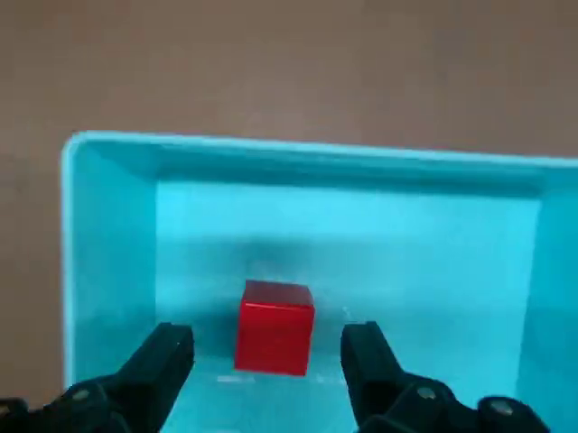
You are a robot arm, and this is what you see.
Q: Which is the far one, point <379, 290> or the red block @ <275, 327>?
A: Of point <379, 290> and the red block @ <275, 327>, the more distant from the viewpoint is point <379, 290>.
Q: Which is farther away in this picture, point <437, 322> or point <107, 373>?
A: Given point <437, 322> and point <107, 373>, the farther one from the lens is point <437, 322>.
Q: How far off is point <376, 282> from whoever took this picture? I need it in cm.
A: The depth at point <376, 282> is 27.9 centimeters.
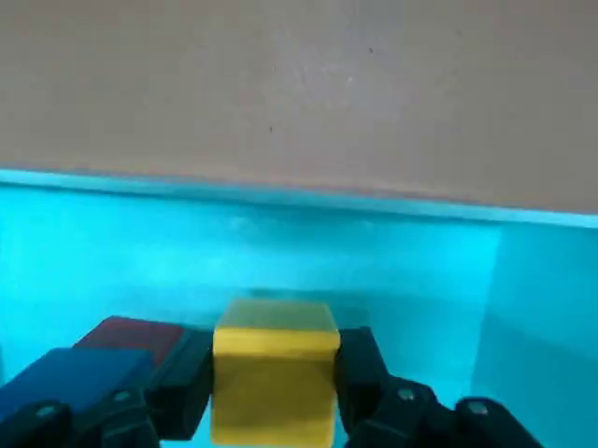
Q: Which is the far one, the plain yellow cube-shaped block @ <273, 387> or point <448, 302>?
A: Of the plain yellow cube-shaped block @ <273, 387> and point <448, 302>, the more distant from the viewpoint is point <448, 302>.
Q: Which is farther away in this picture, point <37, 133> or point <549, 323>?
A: Given point <37, 133> and point <549, 323>, the farther one from the lens is point <37, 133>.
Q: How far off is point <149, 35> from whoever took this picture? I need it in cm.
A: The depth at point <149, 35> is 18.9 centimeters.
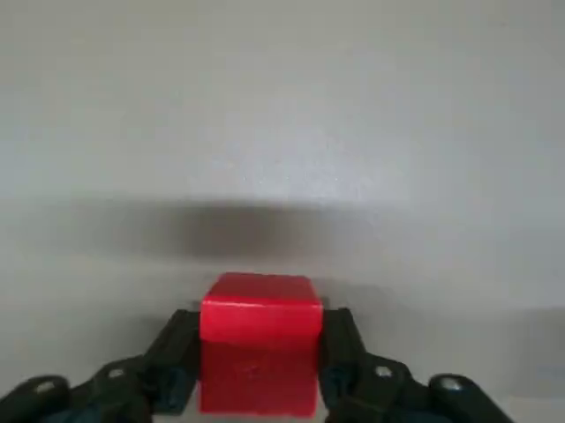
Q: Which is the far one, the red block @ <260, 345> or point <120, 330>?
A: Of the red block @ <260, 345> and point <120, 330>, the more distant from the viewpoint is point <120, 330>.
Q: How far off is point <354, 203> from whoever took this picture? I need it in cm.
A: The depth at point <354, 203> is 18.4 centimeters.
